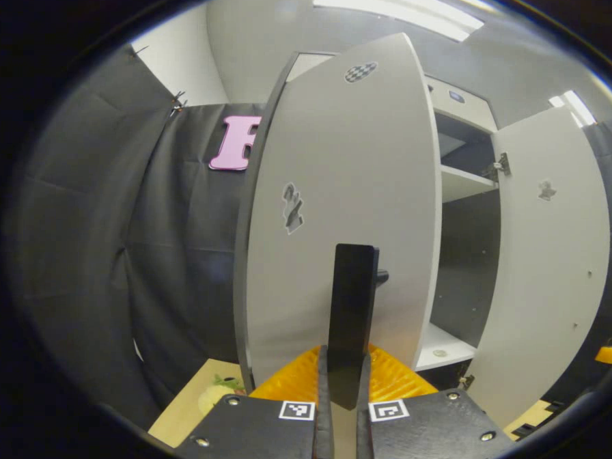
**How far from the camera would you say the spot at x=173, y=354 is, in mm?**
Roughly 734 mm from the viewpoint.

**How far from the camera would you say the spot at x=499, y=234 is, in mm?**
Roughly 297 mm from the viewpoint.

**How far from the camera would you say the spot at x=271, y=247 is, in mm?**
Roughly 227 mm from the viewpoint.

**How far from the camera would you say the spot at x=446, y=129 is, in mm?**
Roughly 356 mm from the viewpoint.

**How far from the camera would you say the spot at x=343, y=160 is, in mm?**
Roughly 203 mm from the viewpoint.

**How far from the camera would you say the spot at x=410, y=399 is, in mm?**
Roughly 62 mm from the viewpoint.

